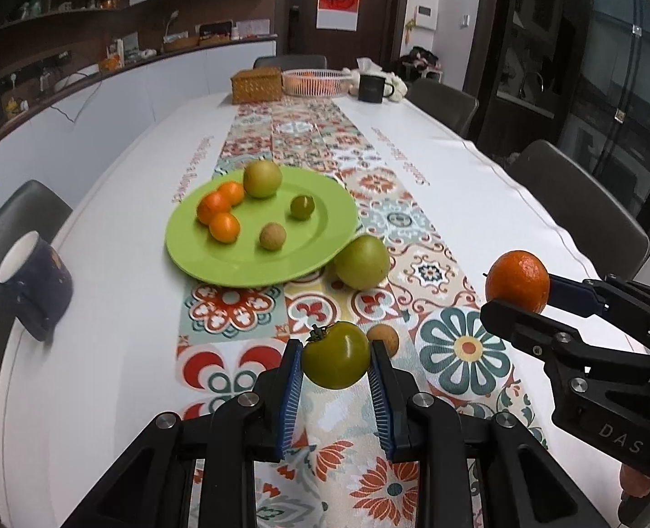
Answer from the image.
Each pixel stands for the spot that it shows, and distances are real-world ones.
Going straight from the point at [147, 119] to the point at [203, 112] covers 115.6 cm.
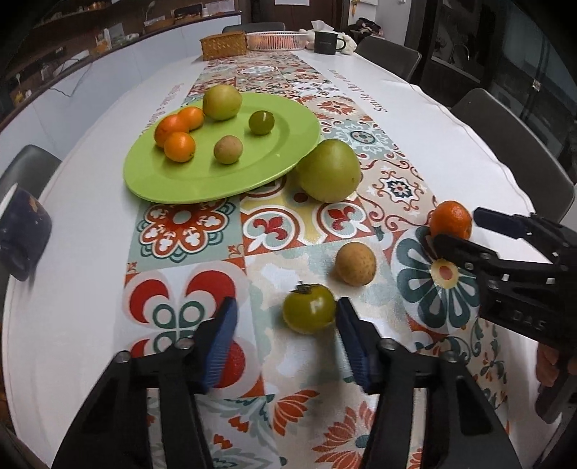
Going straight from the point at [343, 412] to the point at [383, 113] covers 37.9 cm.
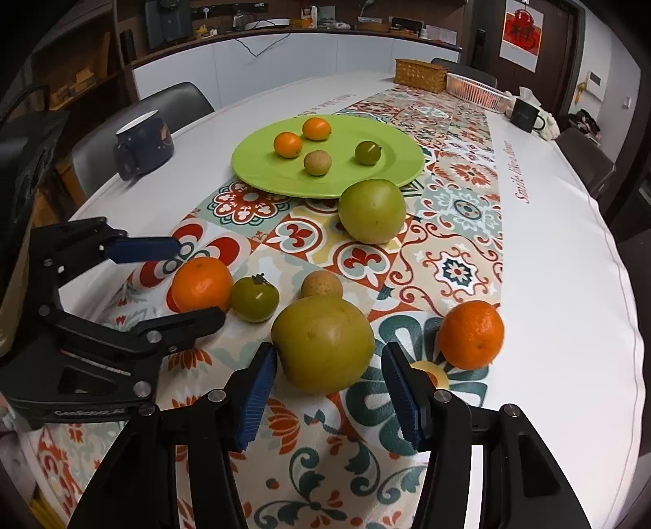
Going straight from the point at [400, 202] to the point at [454, 346] covers 10.0 cm.
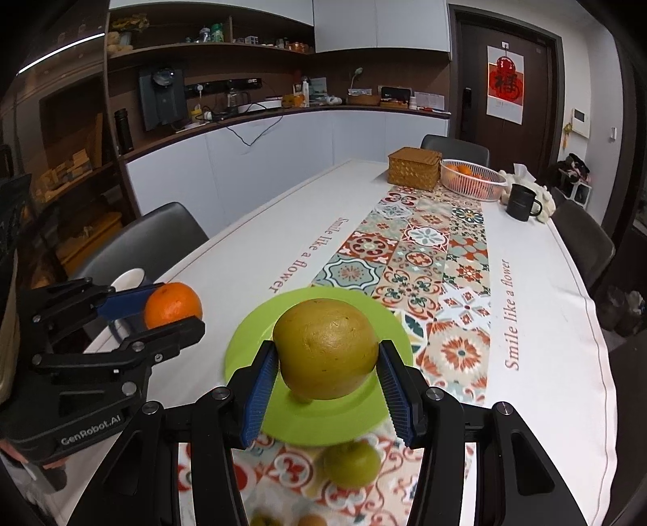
Going straight from the point at [234, 352] to the point at [310, 334] covers 21.8 cm.
